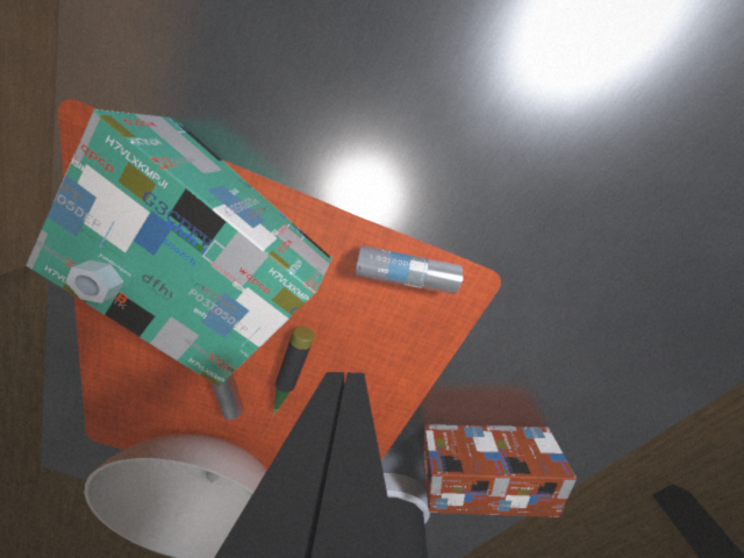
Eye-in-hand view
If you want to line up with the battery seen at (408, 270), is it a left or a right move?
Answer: Right
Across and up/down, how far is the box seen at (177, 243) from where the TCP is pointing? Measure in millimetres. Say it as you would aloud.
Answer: Ninety-seven millimetres to the left and sixteen millimetres up
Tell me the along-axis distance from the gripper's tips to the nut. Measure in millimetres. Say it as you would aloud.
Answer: Sixty-seven millimetres
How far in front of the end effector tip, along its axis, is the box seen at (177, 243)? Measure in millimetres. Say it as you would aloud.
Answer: Seventy-five millimetres
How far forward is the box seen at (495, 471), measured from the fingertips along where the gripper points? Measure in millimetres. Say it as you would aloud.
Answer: Eighty-four millimetres
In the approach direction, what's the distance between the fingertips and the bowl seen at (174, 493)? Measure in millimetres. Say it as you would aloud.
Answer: One hundred sixteen millimetres
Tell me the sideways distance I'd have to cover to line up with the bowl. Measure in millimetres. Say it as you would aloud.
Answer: Two hundred twenty-five millimetres to the left
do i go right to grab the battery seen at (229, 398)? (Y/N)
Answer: N
